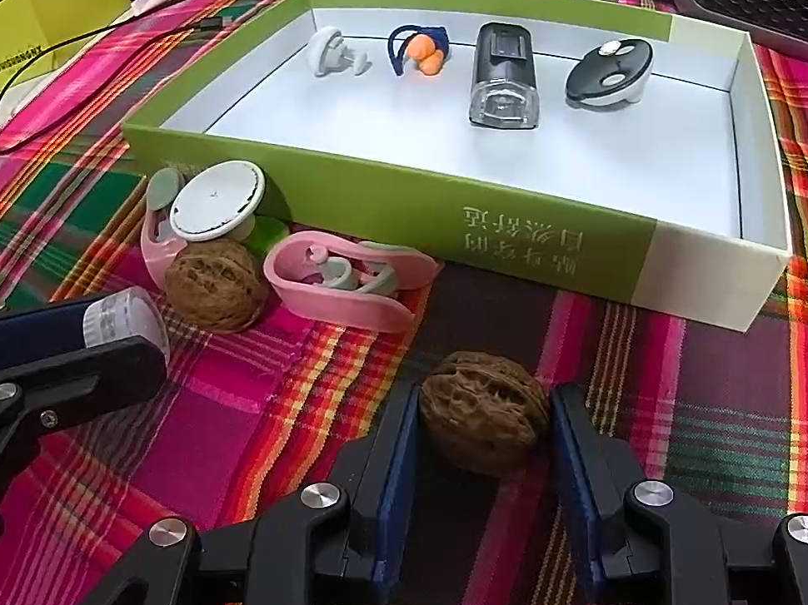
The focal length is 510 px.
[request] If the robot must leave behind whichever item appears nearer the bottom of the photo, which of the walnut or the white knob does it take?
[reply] The white knob.
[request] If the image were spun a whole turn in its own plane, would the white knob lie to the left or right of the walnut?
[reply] Left.
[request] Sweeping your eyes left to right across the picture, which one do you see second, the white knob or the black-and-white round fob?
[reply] The black-and-white round fob.
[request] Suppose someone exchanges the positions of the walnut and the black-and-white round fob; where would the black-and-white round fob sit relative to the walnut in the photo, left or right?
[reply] Left.
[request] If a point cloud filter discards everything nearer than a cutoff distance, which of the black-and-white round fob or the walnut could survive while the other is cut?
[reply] The black-and-white round fob.
